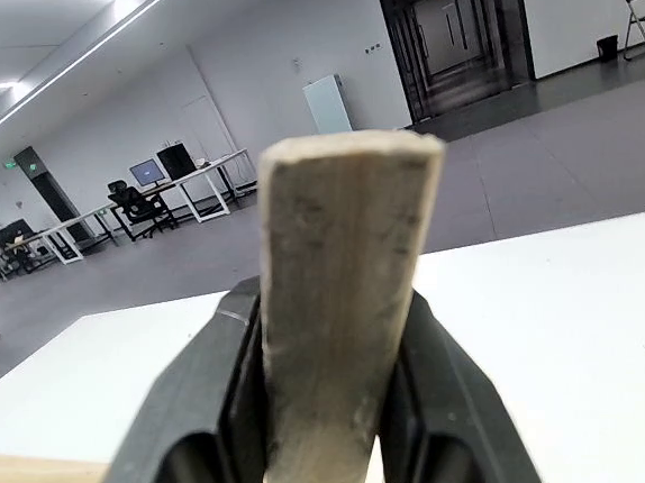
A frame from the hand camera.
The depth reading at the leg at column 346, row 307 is two inches.
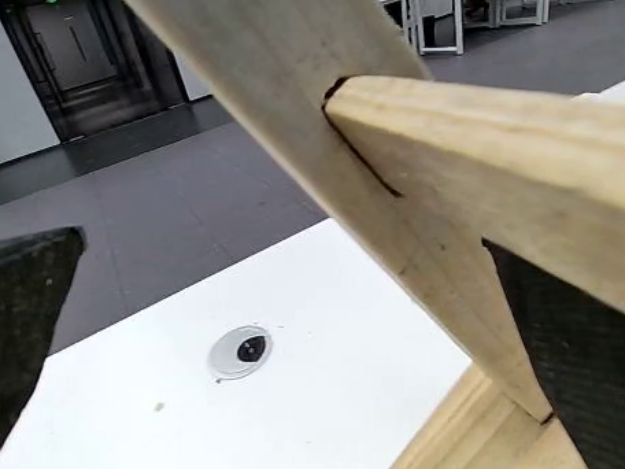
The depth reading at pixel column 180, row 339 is fourteen inches.
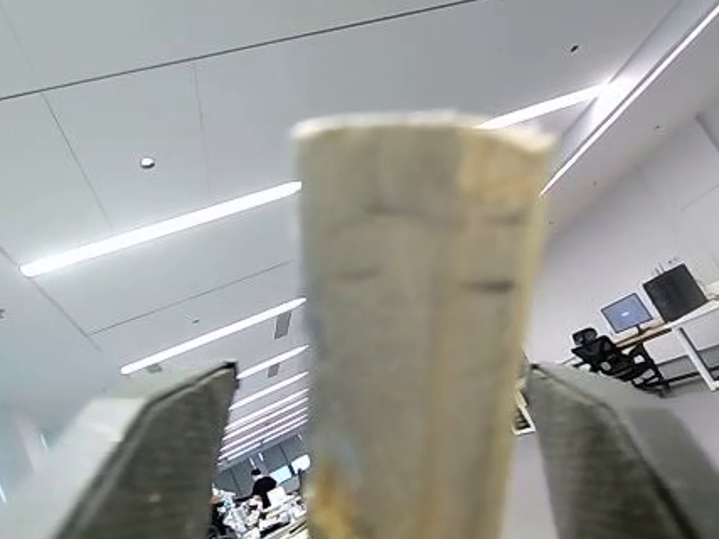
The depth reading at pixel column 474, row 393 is three inches.
